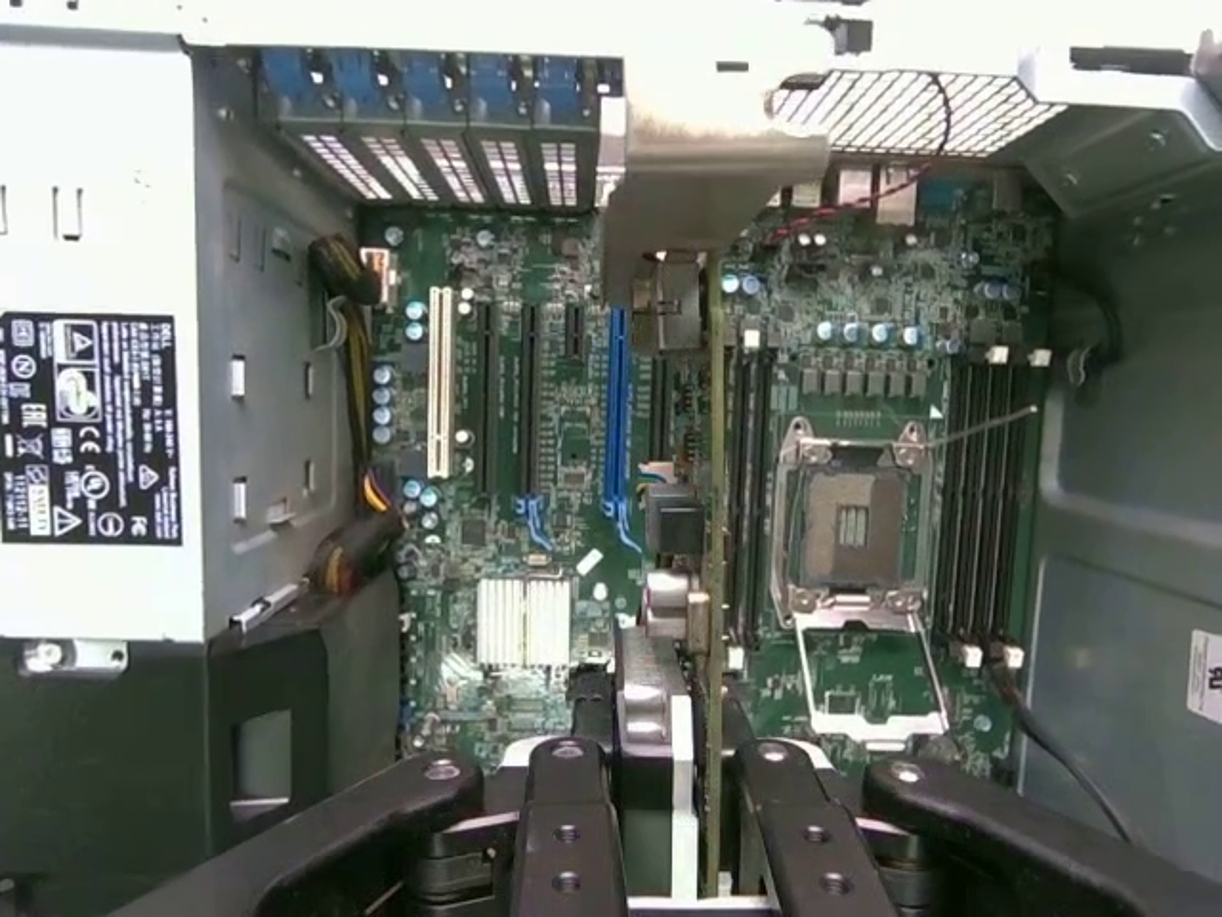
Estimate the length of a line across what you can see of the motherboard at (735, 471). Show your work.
Physical span ≈ 31.0 cm
Edges: (385, 463), (1032, 478)
Span in the image = sqrt((1032 - 385)^2 + (478 - 463)^2) = 647 px
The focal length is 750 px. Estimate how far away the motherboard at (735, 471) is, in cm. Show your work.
Distance = focal length * physical span / span in the image = 750 * 31.0 / 647 = 35.9 cm
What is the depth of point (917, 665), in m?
0.37
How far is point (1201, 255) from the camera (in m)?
0.27
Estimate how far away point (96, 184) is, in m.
0.20
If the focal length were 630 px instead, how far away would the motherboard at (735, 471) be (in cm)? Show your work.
Distance = focal length * physical span / span in the image = 630 * 31.0 / 647 = 30.2 cm
